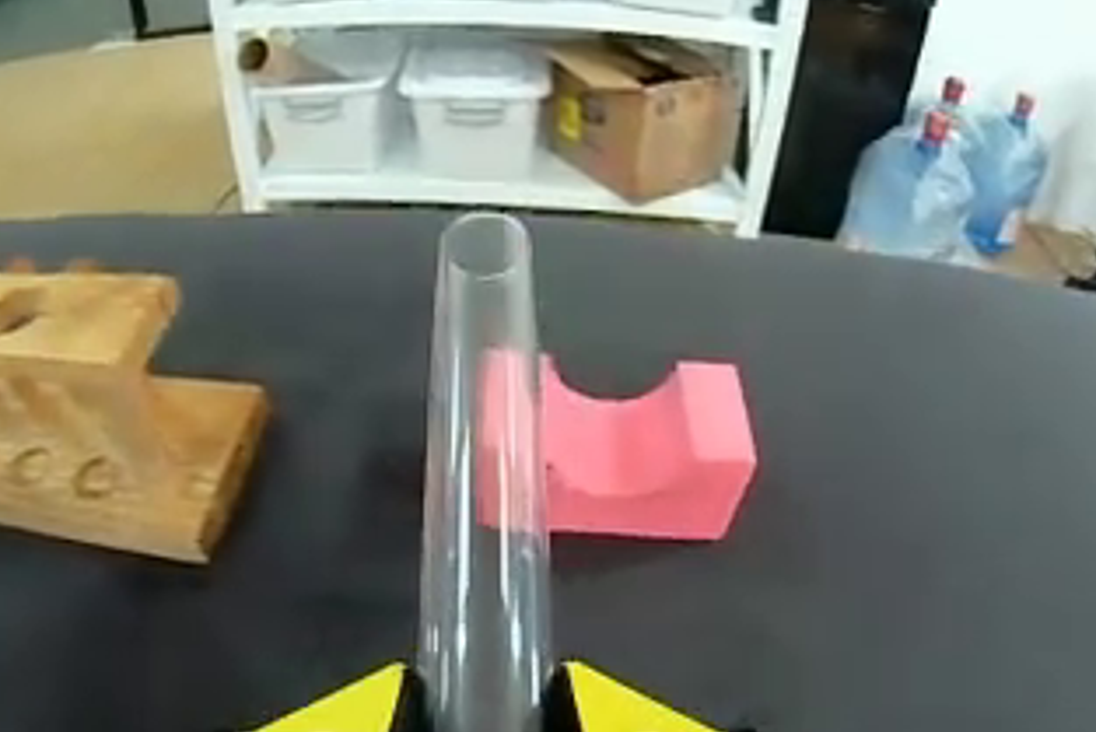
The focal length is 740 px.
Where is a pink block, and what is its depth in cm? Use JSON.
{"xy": [649, 453], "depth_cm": 22.3}
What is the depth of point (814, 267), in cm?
34.3
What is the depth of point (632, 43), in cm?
147.1
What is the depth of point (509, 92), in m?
1.385
